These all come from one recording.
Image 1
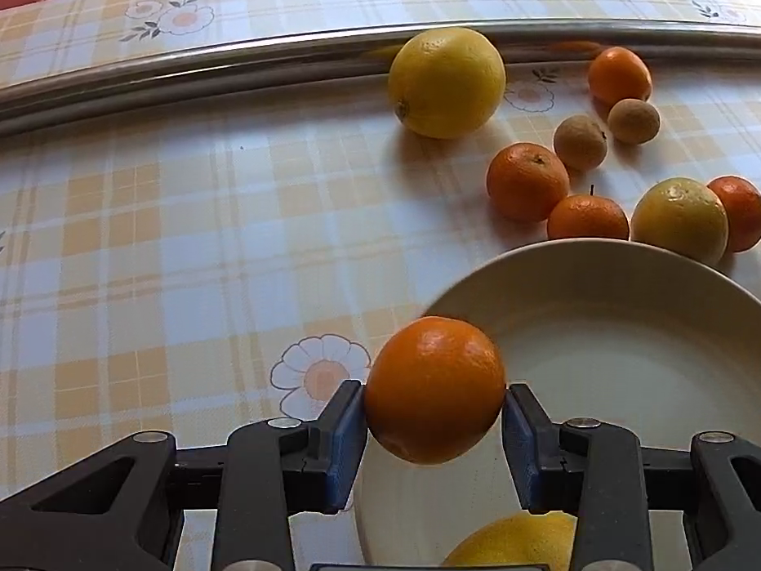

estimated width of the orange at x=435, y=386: 3.2 centimeters
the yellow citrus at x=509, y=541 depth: 14.9 centimeters
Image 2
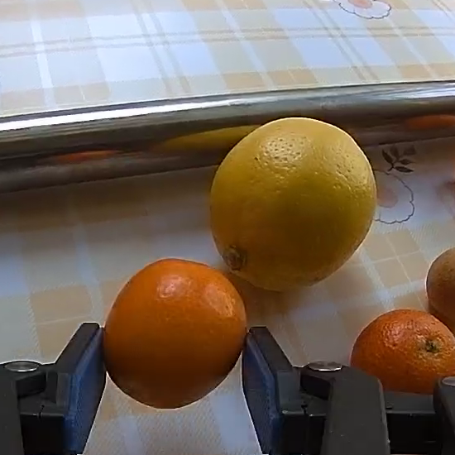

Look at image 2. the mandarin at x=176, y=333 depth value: 13.6 centimeters
